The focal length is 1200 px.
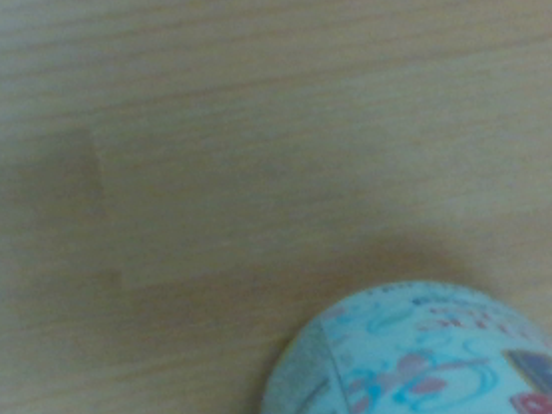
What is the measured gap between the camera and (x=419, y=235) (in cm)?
21.7

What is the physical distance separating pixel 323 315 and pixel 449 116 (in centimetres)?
4.1

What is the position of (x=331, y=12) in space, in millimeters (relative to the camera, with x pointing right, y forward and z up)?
(10, 207, 33)

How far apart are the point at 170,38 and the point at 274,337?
2.22 inches

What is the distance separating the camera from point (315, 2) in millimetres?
206

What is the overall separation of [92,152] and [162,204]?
1.5 centimetres

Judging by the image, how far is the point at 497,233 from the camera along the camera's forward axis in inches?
8.58

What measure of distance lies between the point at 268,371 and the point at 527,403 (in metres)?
0.067

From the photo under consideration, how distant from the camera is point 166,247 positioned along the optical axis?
212 mm

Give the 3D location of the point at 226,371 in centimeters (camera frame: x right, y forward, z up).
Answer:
(-0.9, 21.8, -2.9)

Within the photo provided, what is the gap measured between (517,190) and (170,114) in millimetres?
62

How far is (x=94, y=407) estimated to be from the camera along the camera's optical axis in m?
0.216

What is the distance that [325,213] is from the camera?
0.703 feet

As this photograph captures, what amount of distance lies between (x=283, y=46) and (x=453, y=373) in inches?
2.57

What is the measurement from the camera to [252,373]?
21.9 centimetres

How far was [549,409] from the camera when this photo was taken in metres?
0.160

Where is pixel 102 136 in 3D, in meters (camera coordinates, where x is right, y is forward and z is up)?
(-0.030, 0.207, 0.012)

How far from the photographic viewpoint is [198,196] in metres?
0.211
